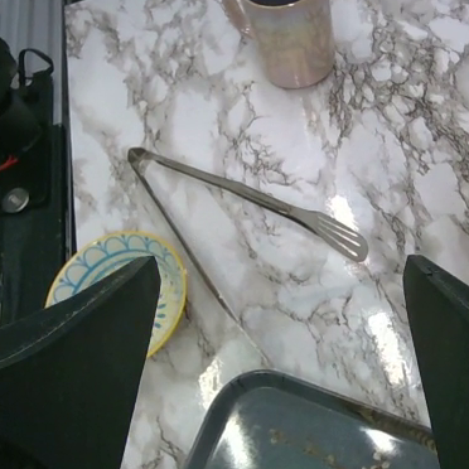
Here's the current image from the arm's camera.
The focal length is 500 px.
Operator: In terms of the image's left and right, which way does the tray @ (280, 440) go to reach the yellow-rimmed bowl @ (107, 254)?
Robot: Left
Operator: Would going 300 mm forward take the gripper's fingertips beyond the yellow-rimmed bowl @ (107, 254)?
Robot: Yes
